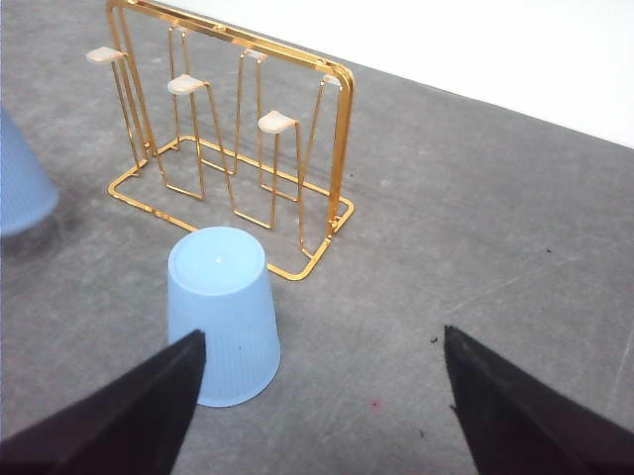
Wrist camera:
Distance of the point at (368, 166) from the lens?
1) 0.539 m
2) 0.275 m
1) 0.539 m
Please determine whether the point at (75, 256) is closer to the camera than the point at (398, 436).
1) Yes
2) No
2) No
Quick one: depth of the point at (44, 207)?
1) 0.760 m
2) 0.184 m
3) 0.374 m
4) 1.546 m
3) 0.374 m
